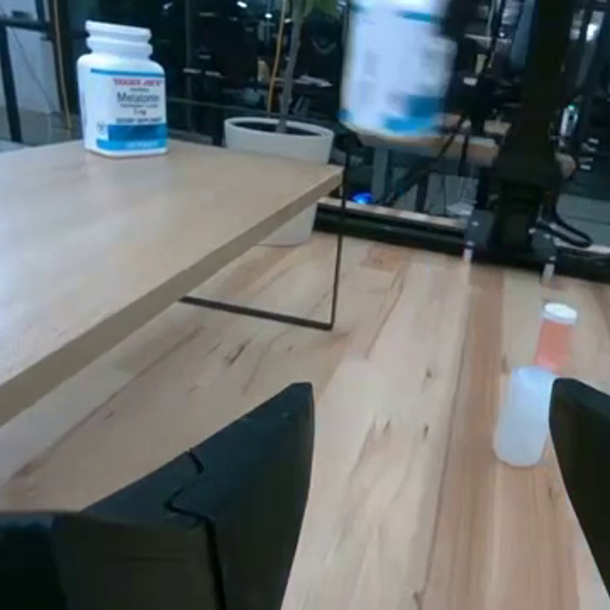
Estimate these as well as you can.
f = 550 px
tool tip to the small white bottle @ (122, 78)	353 mm
